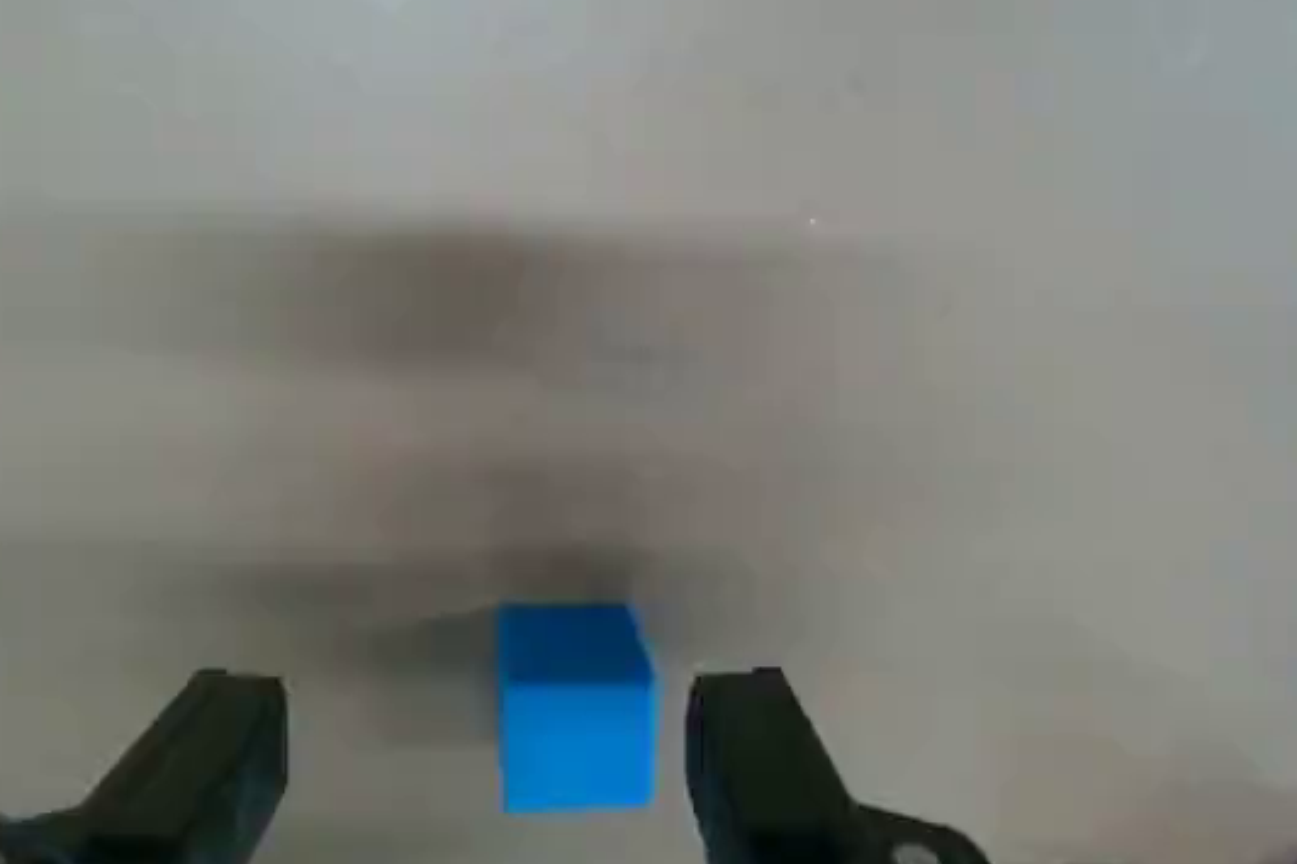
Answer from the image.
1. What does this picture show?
It shows a robot gripper's open dark fingers on either side of a small blue block on a grey surface.
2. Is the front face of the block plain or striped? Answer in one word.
Plain
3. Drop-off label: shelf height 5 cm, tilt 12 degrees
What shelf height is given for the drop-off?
5 cm
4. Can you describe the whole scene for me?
A bright blue block sits on a plain greyish surface, between two dark gripper fingers that reach in from the bottom of the view. Soft, blurry shadows stretch across the surface behind and to the left of the block.
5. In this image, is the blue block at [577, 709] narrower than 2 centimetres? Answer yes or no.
No.
